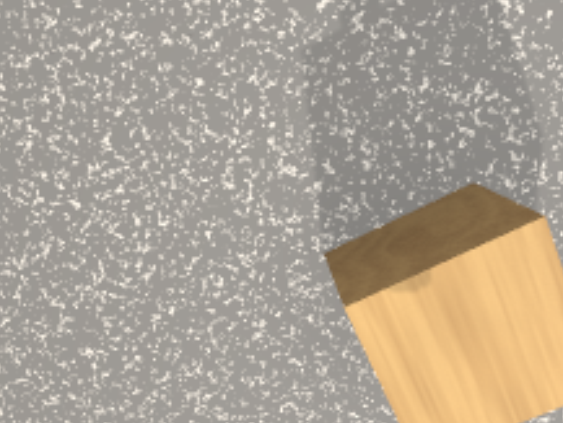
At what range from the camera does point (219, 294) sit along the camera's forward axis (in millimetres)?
212

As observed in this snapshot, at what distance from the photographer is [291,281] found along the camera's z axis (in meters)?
0.212

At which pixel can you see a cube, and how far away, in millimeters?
[465, 317], 160 millimeters

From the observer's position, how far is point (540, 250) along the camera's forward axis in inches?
6.17

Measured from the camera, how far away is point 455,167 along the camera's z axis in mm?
207
